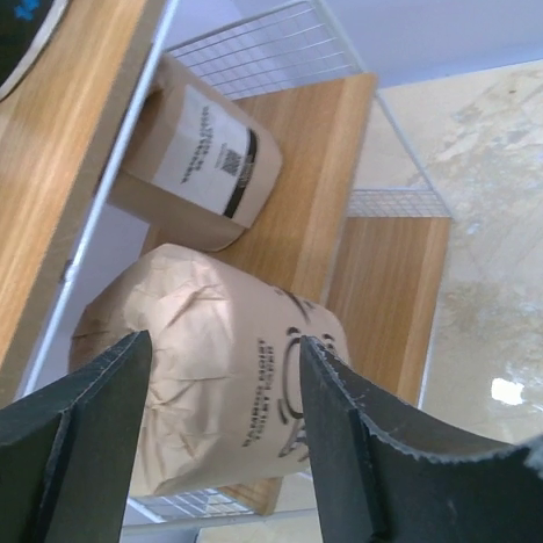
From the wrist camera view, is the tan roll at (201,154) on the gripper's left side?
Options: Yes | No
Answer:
Yes
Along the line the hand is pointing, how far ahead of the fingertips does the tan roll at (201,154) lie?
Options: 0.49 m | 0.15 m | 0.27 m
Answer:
0.15 m
